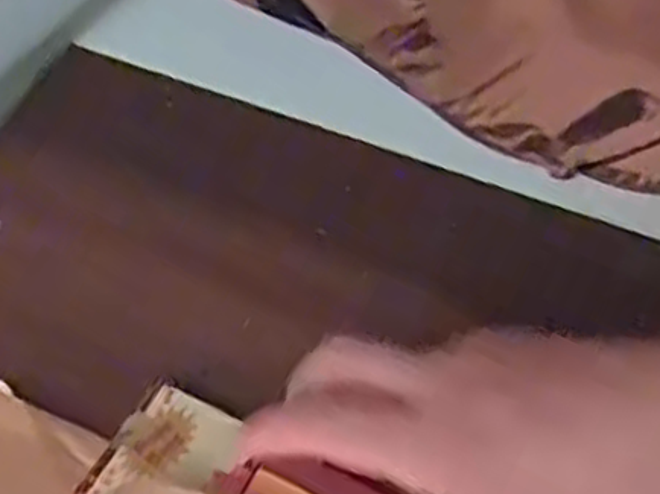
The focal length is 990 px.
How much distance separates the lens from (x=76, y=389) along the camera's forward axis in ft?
1.31

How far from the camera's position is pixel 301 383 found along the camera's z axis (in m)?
0.34

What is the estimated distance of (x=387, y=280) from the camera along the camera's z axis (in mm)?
423

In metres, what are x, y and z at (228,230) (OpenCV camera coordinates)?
(-0.046, -0.008, 0.456)

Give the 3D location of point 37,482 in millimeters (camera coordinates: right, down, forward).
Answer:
(-109, 87, 369)

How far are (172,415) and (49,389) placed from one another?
0.175 feet

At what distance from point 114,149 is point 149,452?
0.587 feet

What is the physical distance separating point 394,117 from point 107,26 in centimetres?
17.0

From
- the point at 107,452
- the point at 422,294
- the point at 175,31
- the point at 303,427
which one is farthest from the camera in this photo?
the point at 175,31

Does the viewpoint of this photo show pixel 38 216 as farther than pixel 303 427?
Yes

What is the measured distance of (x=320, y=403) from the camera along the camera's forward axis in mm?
330

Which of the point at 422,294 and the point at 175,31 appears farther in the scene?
the point at 175,31

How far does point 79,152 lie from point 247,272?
120 mm

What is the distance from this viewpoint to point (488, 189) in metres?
0.47

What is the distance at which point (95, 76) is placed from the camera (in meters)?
0.53

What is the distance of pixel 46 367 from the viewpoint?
1.335 feet

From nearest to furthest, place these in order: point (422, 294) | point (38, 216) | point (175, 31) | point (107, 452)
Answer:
1. point (107, 452)
2. point (422, 294)
3. point (38, 216)
4. point (175, 31)

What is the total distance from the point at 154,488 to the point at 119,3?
294 mm

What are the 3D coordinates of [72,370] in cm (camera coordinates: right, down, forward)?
(-10.5, 5.0, 40.6)

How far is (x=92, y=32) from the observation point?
541 mm

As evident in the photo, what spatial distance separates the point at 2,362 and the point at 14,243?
0.225 feet

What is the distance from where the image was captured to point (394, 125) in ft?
1.61

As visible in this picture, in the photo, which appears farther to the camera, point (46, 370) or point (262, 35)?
point (262, 35)
